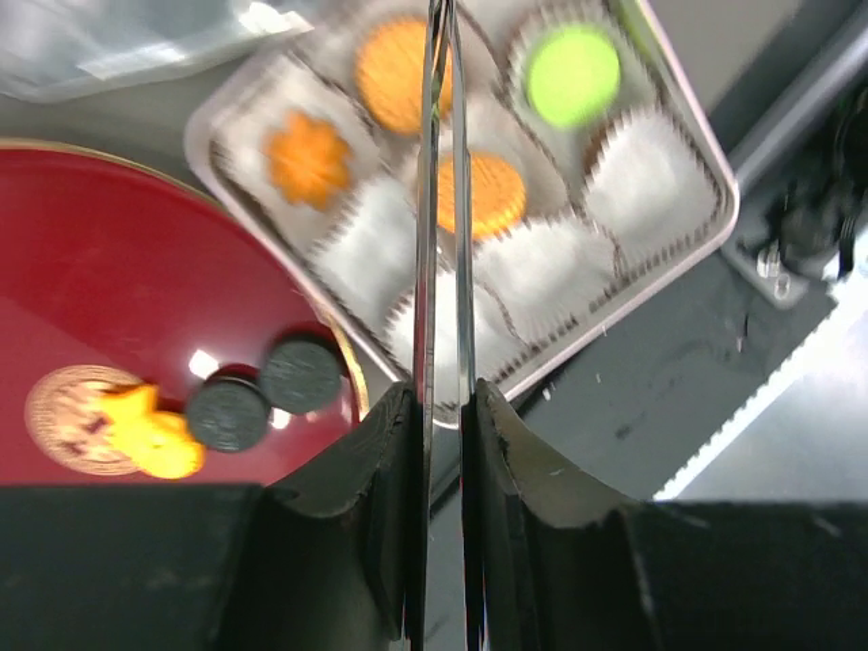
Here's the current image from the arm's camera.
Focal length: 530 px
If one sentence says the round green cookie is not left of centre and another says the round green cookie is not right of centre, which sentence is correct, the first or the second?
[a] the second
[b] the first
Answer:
[b]
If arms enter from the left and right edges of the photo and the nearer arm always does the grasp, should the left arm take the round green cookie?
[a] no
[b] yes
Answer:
[a]
